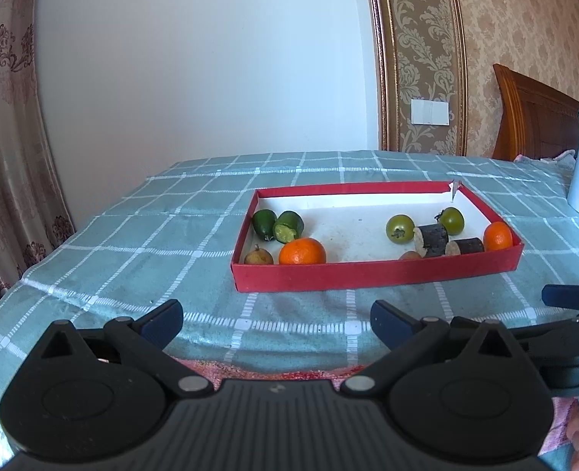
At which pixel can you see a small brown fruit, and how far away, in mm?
(258, 257), 270 mm

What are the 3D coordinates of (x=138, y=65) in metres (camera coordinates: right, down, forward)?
(-0.504, -0.576, 0.736)

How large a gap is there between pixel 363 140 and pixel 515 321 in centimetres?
89.6

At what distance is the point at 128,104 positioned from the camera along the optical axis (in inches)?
31.18

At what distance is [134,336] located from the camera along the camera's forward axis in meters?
0.08

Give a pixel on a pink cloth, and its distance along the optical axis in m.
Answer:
[216,371], 0.177 m

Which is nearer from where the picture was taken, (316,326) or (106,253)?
(316,326)

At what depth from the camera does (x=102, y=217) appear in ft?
1.49

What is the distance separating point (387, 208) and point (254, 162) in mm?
403

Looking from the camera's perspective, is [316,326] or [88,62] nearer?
[316,326]

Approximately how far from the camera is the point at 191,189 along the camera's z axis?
54.9 cm

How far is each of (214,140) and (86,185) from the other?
54.3cm

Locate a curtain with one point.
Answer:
[14, 144]

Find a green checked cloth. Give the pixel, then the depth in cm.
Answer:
[132,243], 36.6 cm

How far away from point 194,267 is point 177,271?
0.02 m

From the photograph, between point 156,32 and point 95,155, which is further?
point 95,155

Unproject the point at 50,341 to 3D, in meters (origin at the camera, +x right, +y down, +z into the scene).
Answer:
(-0.077, 0.035, 0.063)

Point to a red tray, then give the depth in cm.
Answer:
(376,275), 24.9 cm

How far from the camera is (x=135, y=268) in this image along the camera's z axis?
1.017ft

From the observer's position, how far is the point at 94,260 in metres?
0.33

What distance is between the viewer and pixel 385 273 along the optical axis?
0.809ft

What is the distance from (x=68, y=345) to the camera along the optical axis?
0.07m
